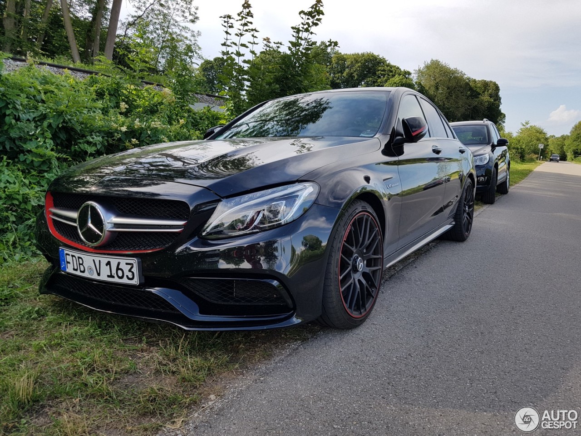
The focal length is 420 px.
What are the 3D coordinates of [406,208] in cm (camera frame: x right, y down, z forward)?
(82, -7, 300)

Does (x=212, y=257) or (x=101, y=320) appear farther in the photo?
(x=101, y=320)

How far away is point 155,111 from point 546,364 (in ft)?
19.9

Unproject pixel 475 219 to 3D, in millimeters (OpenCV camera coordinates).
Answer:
(2803, 24, 6438)

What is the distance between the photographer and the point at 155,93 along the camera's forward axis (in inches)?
265

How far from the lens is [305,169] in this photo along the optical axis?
2.17 metres

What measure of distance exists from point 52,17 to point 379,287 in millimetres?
36441

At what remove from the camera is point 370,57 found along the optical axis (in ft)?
205

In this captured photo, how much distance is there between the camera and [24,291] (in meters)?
2.69

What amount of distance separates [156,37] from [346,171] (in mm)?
31644

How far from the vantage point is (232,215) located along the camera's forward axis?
1.90 meters

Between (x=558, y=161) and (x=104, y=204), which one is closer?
(x=104, y=204)

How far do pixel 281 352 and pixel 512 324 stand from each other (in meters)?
1.47

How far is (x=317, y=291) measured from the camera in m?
2.07

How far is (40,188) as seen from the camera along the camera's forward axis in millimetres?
3914

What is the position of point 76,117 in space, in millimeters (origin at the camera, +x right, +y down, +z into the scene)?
(-2280, -1064, 4516)

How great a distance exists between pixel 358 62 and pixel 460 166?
6299 cm

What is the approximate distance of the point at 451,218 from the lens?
14.9 feet

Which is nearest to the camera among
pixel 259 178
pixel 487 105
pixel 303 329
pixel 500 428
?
pixel 500 428

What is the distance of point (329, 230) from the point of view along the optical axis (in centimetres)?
210

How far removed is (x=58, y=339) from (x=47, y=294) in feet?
2.14

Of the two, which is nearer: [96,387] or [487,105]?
[96,387]

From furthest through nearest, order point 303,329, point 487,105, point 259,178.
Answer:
point 487,105, point 303,329, point 259,178
